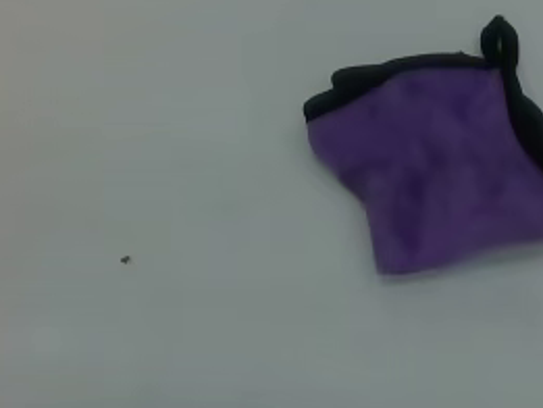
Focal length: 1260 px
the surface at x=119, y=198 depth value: 62.1 centimeters
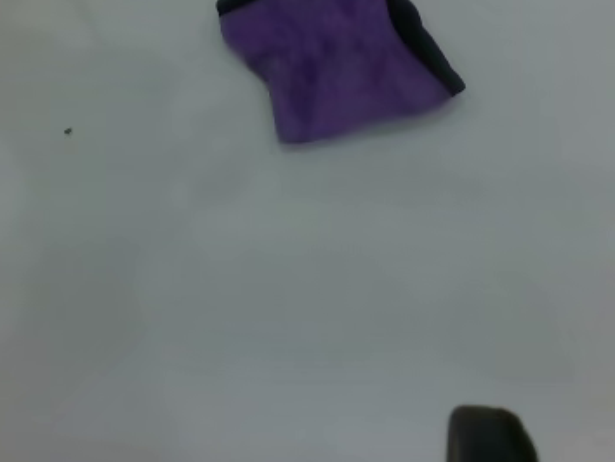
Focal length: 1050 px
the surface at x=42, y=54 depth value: 61.3 centimeters
